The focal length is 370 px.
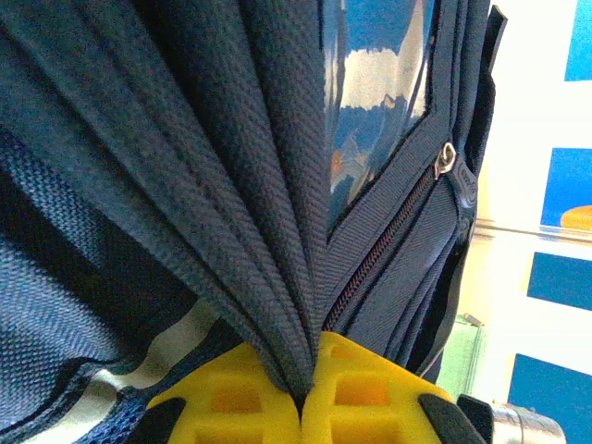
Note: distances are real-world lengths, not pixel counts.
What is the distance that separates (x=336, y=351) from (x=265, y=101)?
0.181 ft

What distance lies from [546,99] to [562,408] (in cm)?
51.6

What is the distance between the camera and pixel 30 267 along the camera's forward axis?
0.063 meters

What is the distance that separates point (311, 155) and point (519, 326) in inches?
30.76

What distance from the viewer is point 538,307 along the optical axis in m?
0.688

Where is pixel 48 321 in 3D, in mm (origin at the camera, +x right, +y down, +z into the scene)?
(-47, 19, 68)

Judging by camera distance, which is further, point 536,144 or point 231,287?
point 536,144

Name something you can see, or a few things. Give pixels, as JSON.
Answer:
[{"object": "zipper", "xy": [388, 236]}]

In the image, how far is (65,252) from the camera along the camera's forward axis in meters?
0.068

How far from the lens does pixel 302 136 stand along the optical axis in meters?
0.066

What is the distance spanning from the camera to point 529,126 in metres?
0.505

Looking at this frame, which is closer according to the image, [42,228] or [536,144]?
[42,228]

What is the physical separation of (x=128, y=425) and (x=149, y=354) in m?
0.016

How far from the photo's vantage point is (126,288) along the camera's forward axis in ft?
0.258

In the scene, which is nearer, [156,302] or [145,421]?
[145,421]

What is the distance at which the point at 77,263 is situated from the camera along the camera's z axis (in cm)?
7.0

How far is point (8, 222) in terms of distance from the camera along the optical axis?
0.197 feet

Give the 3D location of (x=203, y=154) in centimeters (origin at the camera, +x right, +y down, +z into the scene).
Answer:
(-1.4, -1.0, 5.6)
